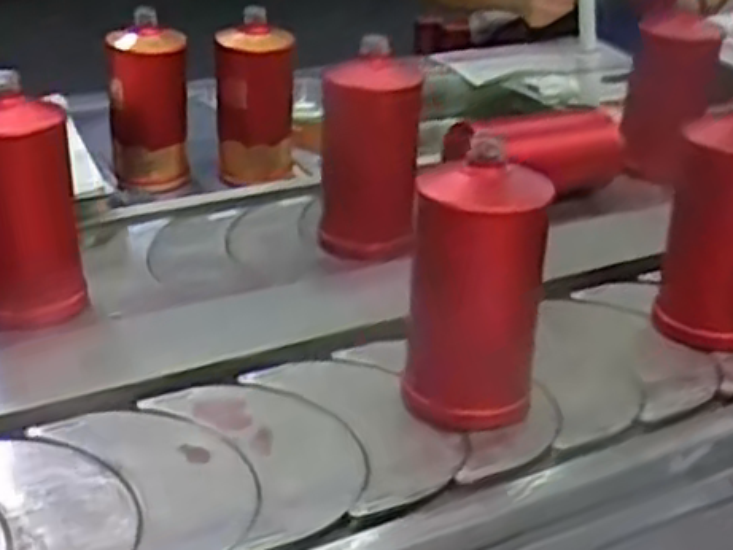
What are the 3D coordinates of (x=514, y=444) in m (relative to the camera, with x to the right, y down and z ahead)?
(0.096, 0.110, 0.665)

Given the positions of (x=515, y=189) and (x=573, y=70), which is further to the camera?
(x=573, y=70)

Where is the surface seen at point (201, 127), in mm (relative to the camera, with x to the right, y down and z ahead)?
(-193, -172, 1179)

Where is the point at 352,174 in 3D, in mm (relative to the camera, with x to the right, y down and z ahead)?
(-13, -89, 897)

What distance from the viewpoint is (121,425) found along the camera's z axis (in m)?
0.672

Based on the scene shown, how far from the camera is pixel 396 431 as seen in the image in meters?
0.686

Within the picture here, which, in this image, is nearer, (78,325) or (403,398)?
(403,398)

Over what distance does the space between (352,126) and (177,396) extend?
303 millimetres

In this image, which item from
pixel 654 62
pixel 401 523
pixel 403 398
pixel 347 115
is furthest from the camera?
pixel 654 62

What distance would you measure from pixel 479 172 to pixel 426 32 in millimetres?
2296

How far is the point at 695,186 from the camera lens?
2.521ft

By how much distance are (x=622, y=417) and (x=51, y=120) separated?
0.472m

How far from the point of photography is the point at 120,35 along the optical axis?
109.1 cm

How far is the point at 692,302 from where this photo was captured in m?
0.815

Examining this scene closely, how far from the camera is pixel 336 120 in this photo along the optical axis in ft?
2.910

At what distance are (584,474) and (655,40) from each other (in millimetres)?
596

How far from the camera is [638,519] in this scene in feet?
2.069

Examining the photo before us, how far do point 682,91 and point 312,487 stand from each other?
2.101 ft

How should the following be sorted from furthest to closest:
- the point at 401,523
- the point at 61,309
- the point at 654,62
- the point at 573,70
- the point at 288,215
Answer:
the point at 573,70
the point at 654,62
the point at 288,215
the point at 61,309
the point at 401,523

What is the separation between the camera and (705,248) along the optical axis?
2.588 feet

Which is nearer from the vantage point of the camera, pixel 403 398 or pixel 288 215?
pixel 403 398

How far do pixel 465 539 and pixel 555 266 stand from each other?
50.1 centimetres

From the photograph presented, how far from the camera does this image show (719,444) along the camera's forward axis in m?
0.666
